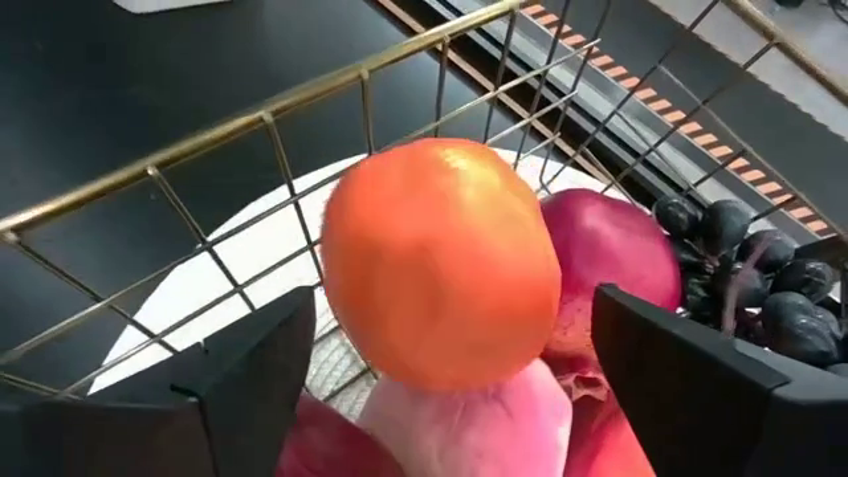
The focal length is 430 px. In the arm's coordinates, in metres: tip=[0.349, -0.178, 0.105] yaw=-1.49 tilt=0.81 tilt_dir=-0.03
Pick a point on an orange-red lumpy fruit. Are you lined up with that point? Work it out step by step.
Orange-red lumpy fruit: pixel (440, 257)
Going straight down, the gripper lands at: (463, 308)
Error right in the picture: about -0.007 m
Error up in the picture: about 0.010 m
Picture right, in the arm's axes = (cos(yaw), sin(yaw)) = (cos(-1.49), sin(-1.49)) = (0.081, -0.997)
Picture up, in the arm's axes = (-sin(yaw), cos(yaw)) = (0.997, 0.081)
Move = error right * picture right + error up * picture up = -0.007 * (0.081, -0.997) + 0.010 * (0.997, 0.081) = (0.009, 0.008) m
New position = tip + move = (0.349, -0.178) + (0.009, 0.008) = (0.358, -0.170) m
Distance to move = sqrt(0.009^2 + 0.008^2) = 0.012 m
Lined up (within 0.02 m)? 0.012 < 0.02, so yes
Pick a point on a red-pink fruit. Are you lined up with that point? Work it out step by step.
Red-pink fruit: pixel (611, 243)
Going straight down, the gripper lands at: (463, 308)
Error right in the picture: about 0.066 m
Error up in the picture: about 0.038 m
Picture right, in the arm's axes = (cos(yaw), sin(yaw)) = (cos(-1.49), sin(-1.49)) = (0.081, -0.997)
Picture up, in the arm's axes = (-sin(yaw), cos(yaw)) = (0.997, 0.081)
Move = error right * picture right + error up * picture up = 0.066 * (0.081, -0.997) + 0.038 * (0.997, 0.081) = (0.043, -0.063) m
New position = tip + move = (0.349, -0.178) + (0.043, -0.063) = (0.392, -0.241) m
Distance to move = sqrt(0.043^2 + (-0.063)^2) = 0.076 m
Lined up (within 0.02 m)? 0.076 >= 0.02, so no
